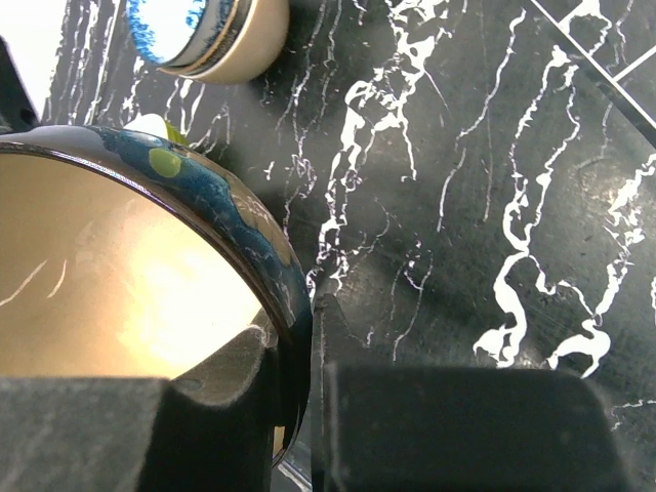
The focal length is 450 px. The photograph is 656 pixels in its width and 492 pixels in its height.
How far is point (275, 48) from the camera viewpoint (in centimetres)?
35.0

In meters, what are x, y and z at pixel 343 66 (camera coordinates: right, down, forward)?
(0.012, -0.137, 0.339)

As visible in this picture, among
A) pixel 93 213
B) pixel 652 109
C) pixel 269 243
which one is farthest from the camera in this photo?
pixel 652 109

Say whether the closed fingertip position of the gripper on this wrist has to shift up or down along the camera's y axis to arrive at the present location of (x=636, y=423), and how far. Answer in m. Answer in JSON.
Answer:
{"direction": "down", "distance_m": 0.068}

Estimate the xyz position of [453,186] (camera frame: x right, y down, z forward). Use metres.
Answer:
(0.079, -0.038, 0.281)

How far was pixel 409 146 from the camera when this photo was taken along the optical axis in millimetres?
301

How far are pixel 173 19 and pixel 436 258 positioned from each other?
25.9cm

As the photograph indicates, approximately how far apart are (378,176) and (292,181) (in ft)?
0.26

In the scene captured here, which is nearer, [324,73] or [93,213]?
[93,213]

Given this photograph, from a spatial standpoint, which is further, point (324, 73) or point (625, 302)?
point (324, 73)

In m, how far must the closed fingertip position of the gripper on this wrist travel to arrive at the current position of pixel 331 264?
0.18

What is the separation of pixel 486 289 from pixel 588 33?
151mm

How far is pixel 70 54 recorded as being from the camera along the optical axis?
628 millimetres

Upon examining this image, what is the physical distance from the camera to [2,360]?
0.14m

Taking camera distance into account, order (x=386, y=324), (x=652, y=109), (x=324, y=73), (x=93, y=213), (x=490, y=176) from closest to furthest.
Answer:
(x=93, y=213) → (x=652, y=109) → (x=490, y=176) → (x=386, y=324) → (x=324, y=73)

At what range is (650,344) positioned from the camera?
0.22m

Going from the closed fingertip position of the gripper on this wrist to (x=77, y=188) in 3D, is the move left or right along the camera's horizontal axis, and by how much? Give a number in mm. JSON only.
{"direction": "left", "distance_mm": 62}

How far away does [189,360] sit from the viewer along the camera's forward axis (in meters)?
0.15

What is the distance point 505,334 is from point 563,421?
24.4cm

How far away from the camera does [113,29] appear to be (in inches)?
21.95

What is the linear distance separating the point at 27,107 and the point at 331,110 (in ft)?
0.66

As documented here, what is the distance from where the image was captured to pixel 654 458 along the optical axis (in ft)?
0.69

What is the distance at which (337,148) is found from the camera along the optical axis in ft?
1.10

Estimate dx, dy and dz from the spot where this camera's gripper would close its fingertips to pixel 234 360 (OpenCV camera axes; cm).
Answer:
(-0.9, 0.3, -6.2)

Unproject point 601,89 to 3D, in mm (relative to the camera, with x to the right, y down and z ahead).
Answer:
(146, -83, 237)

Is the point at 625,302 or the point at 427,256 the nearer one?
the point at 625,302

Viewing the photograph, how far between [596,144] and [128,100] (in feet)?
1.60
